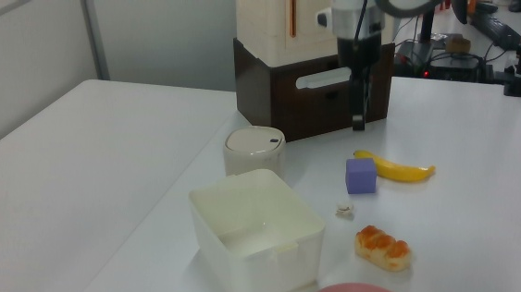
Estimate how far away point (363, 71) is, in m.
0.979
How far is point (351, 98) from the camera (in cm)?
97.7
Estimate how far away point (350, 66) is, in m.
0.979
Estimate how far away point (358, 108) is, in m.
0.989
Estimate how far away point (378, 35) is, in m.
0.965
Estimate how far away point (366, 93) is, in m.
0.999
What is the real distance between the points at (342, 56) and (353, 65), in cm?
2.5
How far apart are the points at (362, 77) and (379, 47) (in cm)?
5.6
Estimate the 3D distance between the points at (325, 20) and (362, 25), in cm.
8.8
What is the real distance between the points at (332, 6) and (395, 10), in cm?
15.7
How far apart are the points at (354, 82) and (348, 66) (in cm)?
3.7
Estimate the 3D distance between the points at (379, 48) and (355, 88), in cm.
8.1
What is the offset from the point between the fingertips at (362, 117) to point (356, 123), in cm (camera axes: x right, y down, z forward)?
-2.2, 2.0, -5.2
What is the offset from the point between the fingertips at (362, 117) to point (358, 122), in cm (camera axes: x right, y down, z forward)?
-1.9, 1.8, -5.4
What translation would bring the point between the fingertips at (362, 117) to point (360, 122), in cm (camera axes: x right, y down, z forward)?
-1.6, 1.8, -5.5
